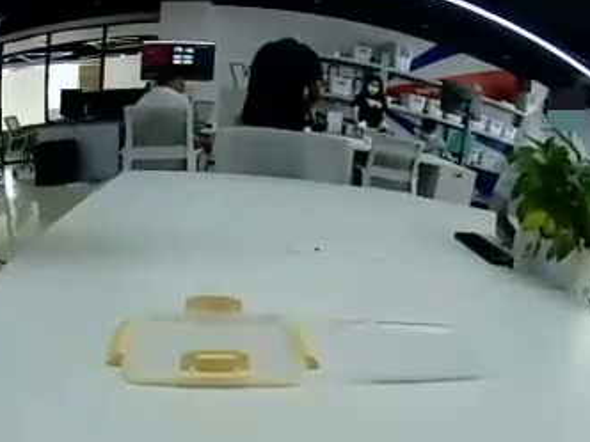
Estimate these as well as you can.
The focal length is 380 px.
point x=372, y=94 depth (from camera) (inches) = 180.1
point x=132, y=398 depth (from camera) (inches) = 10.5
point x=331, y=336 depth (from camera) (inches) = 15.8
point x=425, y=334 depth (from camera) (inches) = 16.9
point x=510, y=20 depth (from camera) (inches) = 168.3
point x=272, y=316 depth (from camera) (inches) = 16.6
